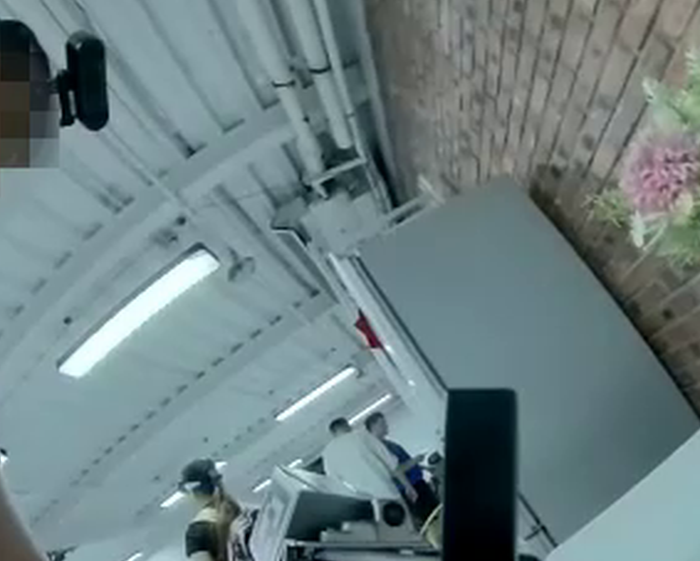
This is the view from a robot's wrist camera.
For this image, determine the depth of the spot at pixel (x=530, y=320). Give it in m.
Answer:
0.818 m
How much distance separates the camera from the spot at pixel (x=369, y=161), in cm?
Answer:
228.5 cm
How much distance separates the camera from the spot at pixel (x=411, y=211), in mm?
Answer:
1746 mm
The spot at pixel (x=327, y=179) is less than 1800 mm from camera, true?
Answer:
no
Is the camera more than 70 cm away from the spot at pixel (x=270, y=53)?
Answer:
yes
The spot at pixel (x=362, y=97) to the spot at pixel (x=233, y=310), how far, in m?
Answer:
2.101 m
